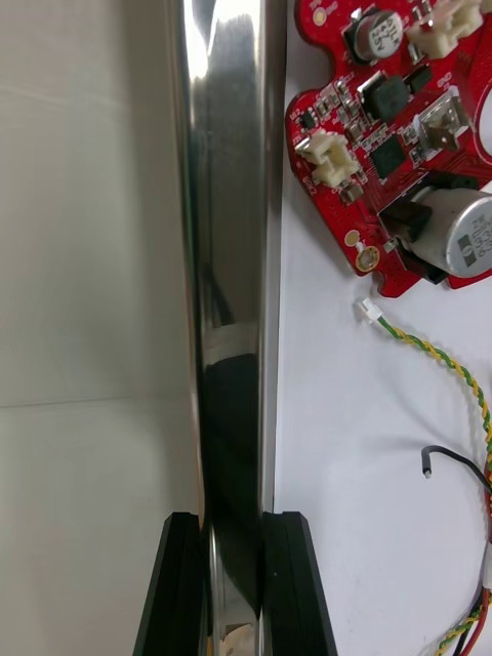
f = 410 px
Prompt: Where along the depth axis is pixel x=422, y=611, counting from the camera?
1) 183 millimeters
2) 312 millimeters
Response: 1)

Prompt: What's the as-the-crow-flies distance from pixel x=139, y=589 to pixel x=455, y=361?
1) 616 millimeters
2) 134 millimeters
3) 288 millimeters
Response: 2)

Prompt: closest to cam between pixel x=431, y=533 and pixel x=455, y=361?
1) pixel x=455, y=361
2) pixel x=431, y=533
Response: 1)

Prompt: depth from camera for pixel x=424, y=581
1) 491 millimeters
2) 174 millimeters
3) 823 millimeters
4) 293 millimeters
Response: 2)

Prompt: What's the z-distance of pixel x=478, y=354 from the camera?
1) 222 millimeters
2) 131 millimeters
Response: 2)

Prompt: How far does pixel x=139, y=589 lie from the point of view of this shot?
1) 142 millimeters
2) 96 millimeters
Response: 1)

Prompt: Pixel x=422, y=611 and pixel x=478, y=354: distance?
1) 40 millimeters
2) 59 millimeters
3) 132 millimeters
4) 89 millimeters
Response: 3)

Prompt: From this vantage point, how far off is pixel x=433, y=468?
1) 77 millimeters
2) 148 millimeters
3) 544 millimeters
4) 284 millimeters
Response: 2)

